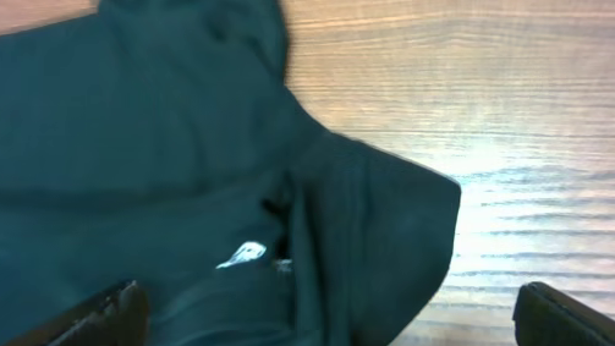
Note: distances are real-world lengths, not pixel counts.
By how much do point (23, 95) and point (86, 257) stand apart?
17.1 centimetres

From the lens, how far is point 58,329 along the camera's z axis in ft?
0.233

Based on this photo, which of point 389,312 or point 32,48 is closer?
point 389,312

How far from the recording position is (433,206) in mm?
223

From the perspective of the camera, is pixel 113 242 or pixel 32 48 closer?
pixel 113 242

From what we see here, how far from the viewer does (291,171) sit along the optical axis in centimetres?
25.2

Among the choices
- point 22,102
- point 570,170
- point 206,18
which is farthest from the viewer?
point 22,102

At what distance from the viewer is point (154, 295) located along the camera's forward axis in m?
0.256

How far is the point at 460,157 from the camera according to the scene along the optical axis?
227 mm

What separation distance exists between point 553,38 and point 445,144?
0.309 feet

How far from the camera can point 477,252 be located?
21.1 cm

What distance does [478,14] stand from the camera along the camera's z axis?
24.8 cm

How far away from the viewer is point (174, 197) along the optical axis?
274mm

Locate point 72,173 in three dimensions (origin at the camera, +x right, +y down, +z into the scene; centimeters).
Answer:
(-17.7, 0.0, 30.9)

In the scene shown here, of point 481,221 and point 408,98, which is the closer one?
point 481,221

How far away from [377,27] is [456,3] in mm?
55

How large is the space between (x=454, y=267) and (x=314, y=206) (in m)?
0.086

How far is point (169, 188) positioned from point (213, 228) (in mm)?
47

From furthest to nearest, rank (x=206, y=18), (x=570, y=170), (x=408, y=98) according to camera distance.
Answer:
1. (x=206, y=18)
2. (x=408, y=98)
3. (x=570, y=170)

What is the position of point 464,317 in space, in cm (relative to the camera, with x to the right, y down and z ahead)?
(8.2, 7.5, 20.4)

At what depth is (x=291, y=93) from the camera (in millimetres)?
271

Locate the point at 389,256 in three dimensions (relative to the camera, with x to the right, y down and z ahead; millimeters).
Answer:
(46, 46, 221)

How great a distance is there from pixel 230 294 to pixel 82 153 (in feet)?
0.561
